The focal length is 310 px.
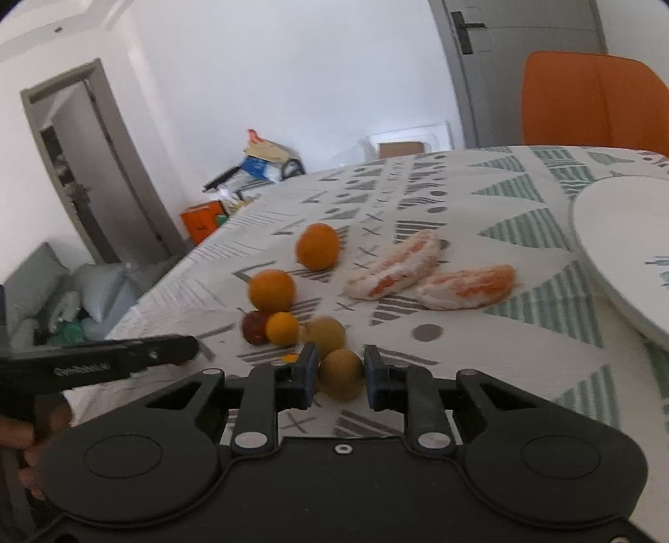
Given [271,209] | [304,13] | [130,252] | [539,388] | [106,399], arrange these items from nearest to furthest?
[539,388] < [106,399] < [271,209] < [304,13] < [130,252]

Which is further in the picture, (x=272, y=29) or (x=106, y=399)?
(x=272, y=29)

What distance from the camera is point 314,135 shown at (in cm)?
176.6

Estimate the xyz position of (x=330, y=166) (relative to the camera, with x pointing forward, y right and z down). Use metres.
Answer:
(1.664, -0.075, -0.611)

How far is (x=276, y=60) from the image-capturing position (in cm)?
149.7

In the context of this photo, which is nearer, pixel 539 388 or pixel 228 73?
pixel 539 388

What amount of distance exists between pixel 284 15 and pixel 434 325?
1913mm

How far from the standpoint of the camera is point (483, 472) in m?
0.04

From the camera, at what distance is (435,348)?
0.573 ft

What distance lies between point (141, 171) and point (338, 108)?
1836mm

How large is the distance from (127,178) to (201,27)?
149.4cm

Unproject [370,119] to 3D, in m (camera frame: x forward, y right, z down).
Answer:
(1.586, 0.149, -0.874)

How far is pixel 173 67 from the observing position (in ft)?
5.47

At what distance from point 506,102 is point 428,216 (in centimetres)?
146.1

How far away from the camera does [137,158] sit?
212.2 cm

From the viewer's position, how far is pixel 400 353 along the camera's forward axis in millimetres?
181

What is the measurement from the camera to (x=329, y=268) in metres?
0.28

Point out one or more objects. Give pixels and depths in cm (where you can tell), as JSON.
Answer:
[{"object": "yellow-brown round fruit", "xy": [340, 375], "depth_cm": 11.9}, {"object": "white plate", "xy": [618, 250]}]
